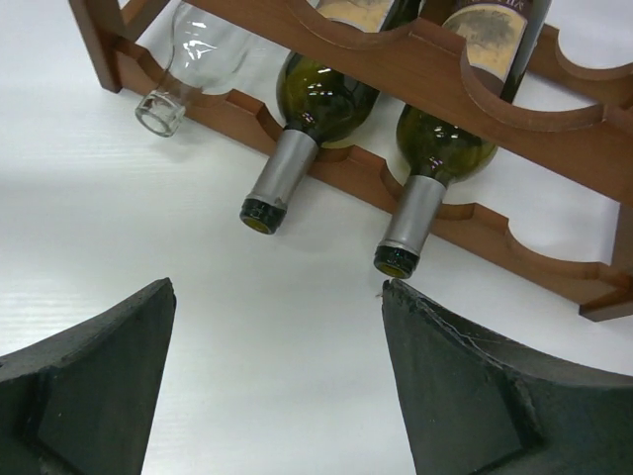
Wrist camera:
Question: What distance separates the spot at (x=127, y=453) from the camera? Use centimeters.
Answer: approx. 10.0 cm

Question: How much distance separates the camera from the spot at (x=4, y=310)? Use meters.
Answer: approx. 0.257 m

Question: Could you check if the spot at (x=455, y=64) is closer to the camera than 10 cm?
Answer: nope

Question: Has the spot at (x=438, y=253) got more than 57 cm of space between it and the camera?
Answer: nope

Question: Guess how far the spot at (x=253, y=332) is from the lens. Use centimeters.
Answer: approx. 28.5 cm

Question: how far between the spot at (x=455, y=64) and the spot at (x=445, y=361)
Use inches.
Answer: approx. 6.3 in

